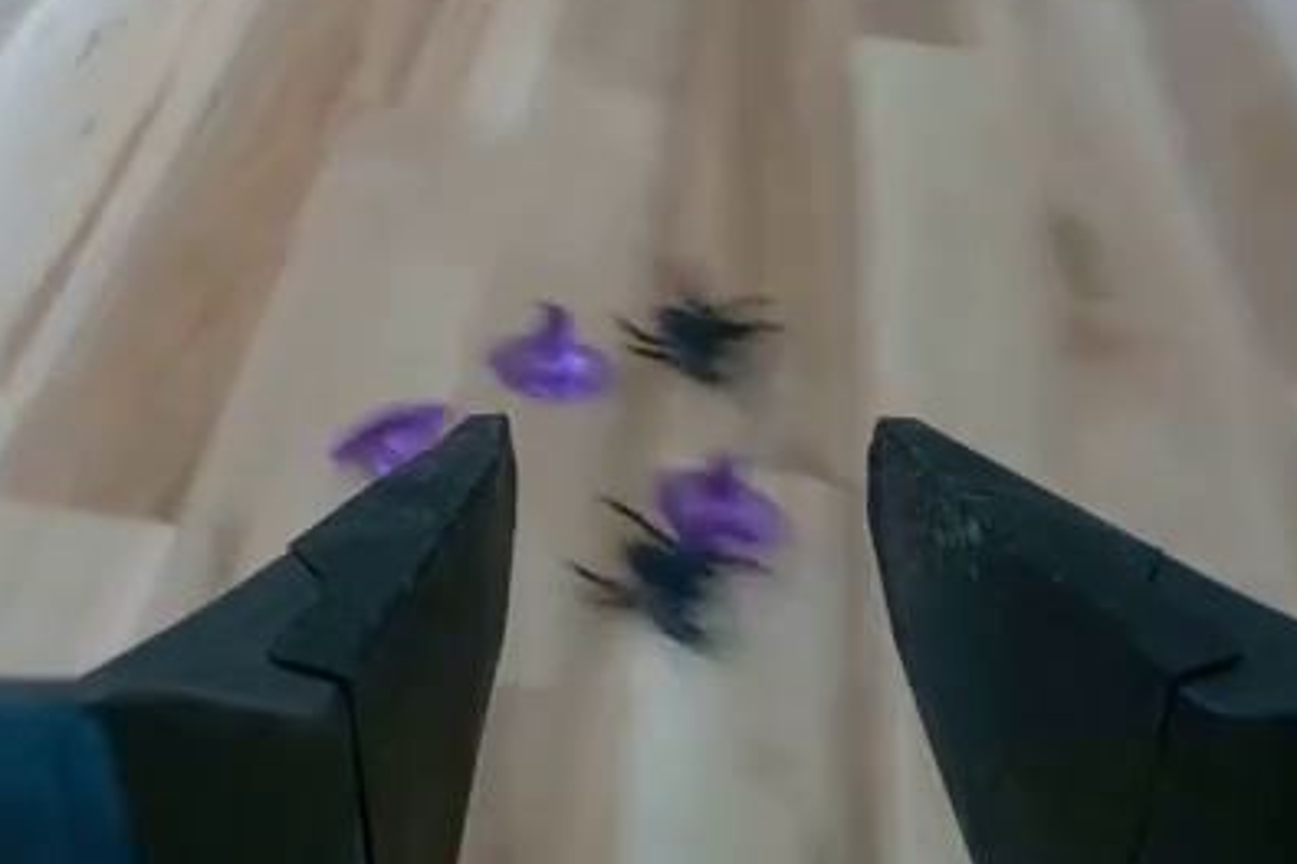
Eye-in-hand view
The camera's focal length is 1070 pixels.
Operator: Say how far the black spider seen at (671, 586) is from the small purple trinket seen at (553, 366).
Robot: The black spider seen at (671, 586) and the small purple trinket seen at (553, 366) sit about 5.3 cm from each other.
Operator: need width of the tiny purple trinket seen at (720, 514)
Robot: The estimated width of the tiny purple trinket seen at (720, 514) is 2.2 cm.
Operator: please estimate depth for the tiny purple trinket seen at (720, 514)
Robot: Along the camera's viewing axis, the tiny purple trinket seen at (720, 514) is 20.8 cm out.
